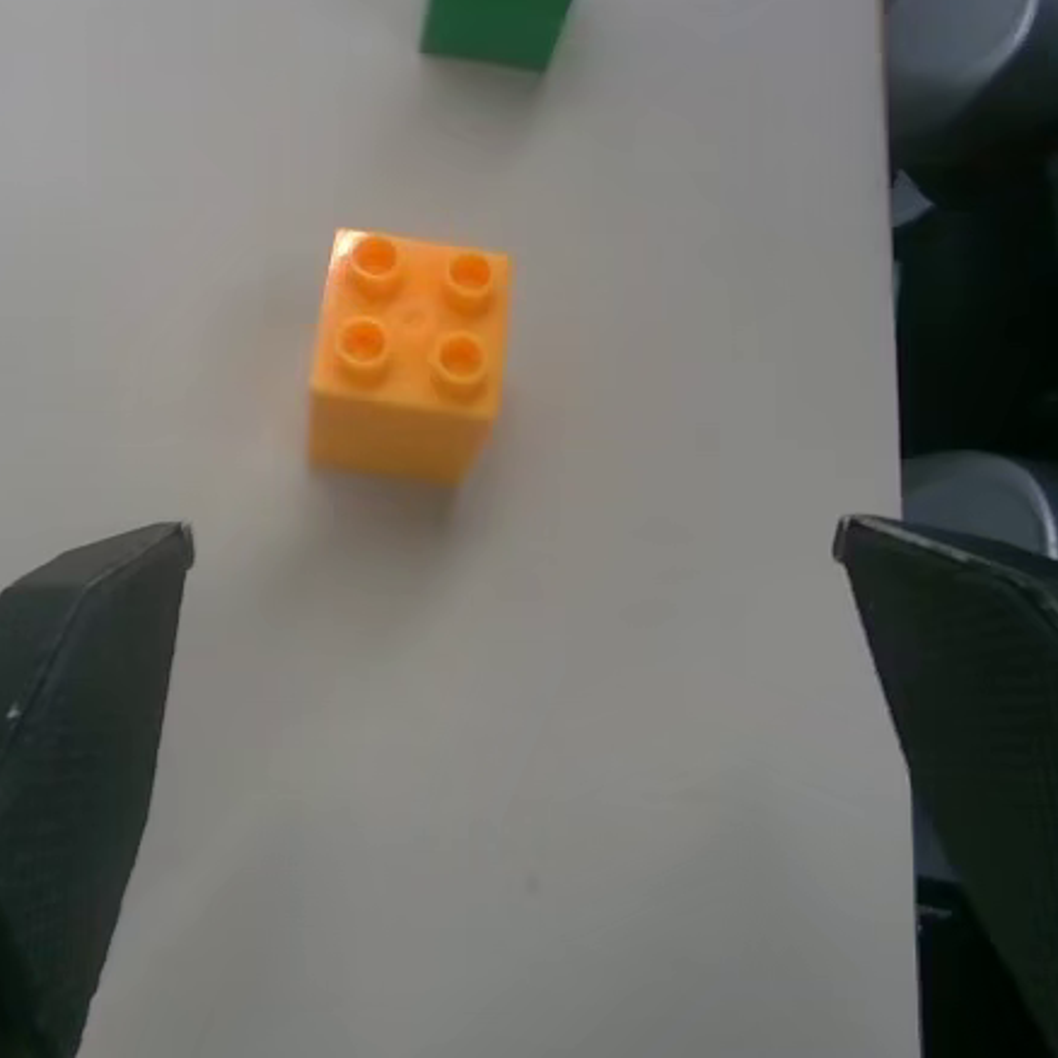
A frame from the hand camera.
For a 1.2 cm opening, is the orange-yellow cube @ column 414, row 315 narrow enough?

No

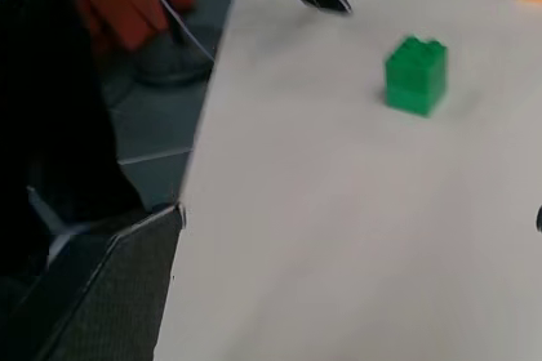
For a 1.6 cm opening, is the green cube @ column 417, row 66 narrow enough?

No

